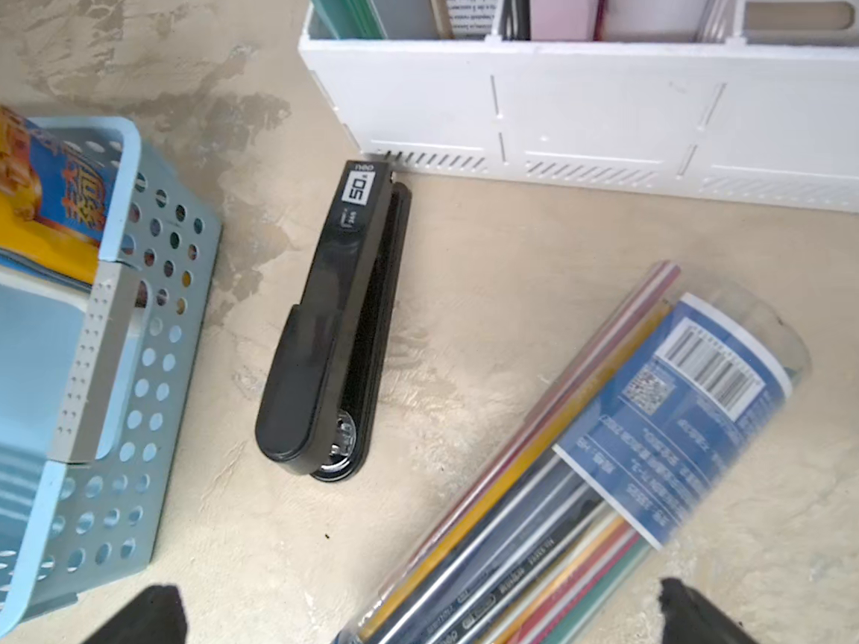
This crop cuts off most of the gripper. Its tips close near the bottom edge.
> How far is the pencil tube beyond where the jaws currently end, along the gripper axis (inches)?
2.8 inches
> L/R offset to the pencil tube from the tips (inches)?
2.0 inches right
